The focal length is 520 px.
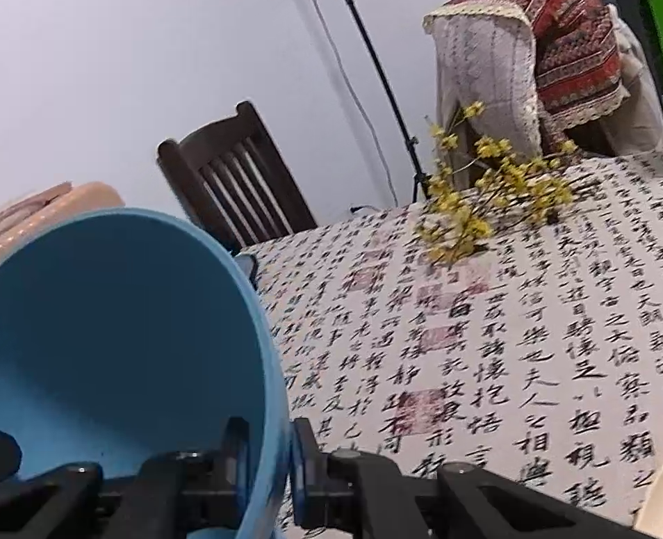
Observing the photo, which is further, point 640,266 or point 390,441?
point 640,266

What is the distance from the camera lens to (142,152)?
99.4cm

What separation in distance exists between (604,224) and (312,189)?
3.855 ft

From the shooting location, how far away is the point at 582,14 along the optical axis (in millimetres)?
998

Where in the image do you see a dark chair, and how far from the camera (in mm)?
(238, 182), 1228 mm

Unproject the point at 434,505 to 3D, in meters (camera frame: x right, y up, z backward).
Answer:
(0.020, -0.042, -0.086)

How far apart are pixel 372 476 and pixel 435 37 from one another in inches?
52.30

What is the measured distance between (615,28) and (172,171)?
42.76 inches

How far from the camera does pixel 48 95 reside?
80.4 centimetres

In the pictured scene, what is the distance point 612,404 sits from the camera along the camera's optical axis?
1.030 feet

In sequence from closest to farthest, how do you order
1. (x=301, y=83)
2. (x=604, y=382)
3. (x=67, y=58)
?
(x=604, y=382) < (x=67, y=58) < (x=301, y=83)

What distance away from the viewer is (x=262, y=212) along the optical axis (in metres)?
1.271

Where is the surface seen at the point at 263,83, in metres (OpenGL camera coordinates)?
(-0.200, 0.577, -1.524)

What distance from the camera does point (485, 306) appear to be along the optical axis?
48.7 cm

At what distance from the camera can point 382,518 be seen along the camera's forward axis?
7.2 cm

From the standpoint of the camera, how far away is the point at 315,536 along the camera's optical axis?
0.310m

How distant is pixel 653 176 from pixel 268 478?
68.7 centimetres

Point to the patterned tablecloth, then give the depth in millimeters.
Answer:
(578, 307), 426 millimeters

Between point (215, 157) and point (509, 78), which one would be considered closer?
point (509, 78)
